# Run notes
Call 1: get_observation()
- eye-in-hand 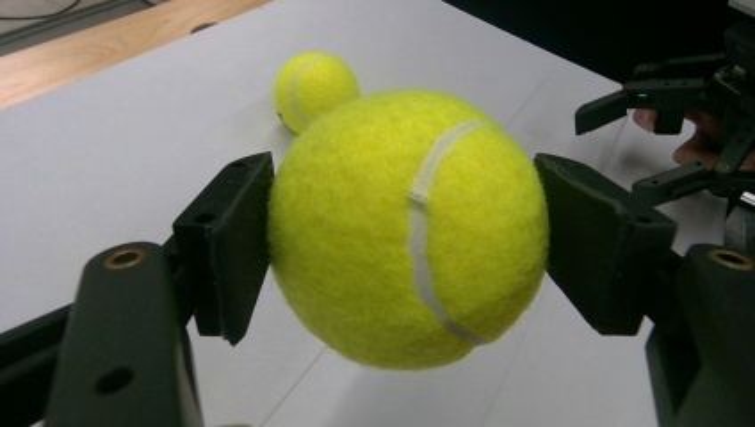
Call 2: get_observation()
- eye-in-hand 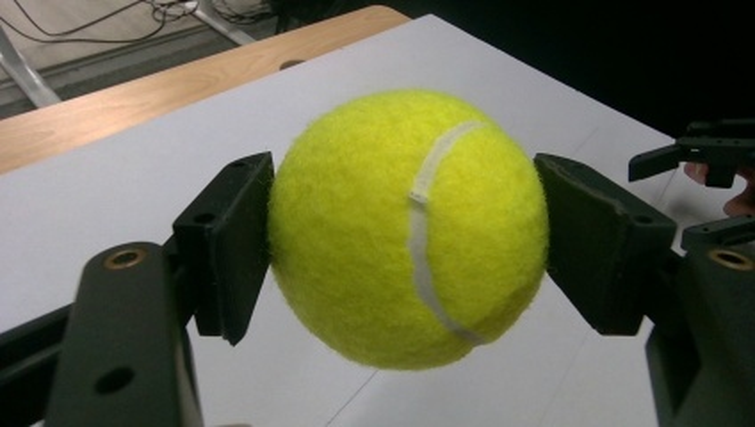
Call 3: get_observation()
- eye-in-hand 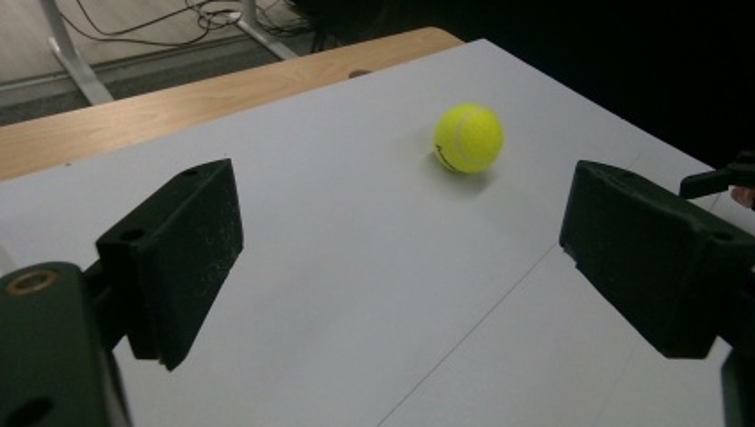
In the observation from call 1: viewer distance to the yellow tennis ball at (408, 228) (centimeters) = 7.7
